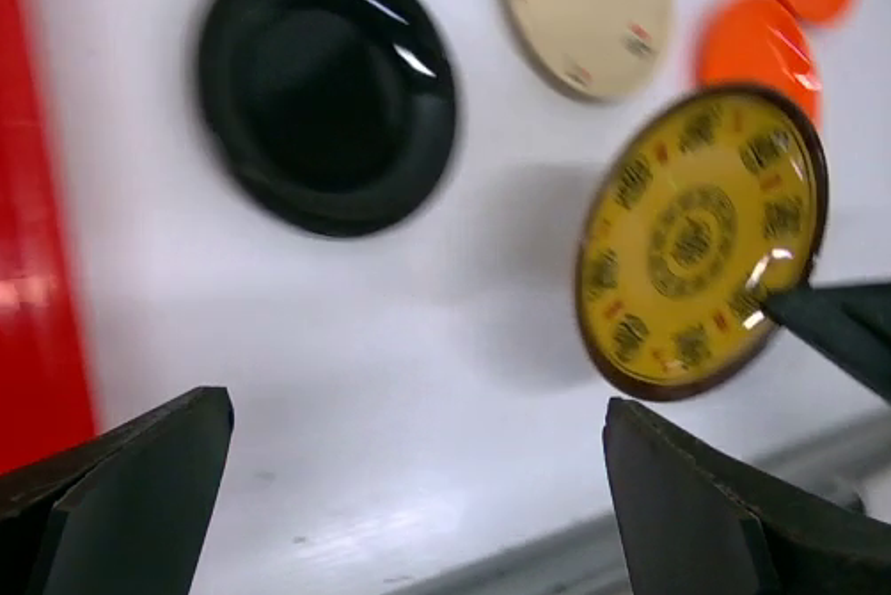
Query: Which half, top or bottom, does the orange plate located at column 753, row 43 occupy after the frame is given a three-quarter turn clockwise?
Result: top
Query: Pushing the orange plate located at column 753, row 43 from its left side in the image, would it travel toward the middle or the edge of the photo?
Result: the edge
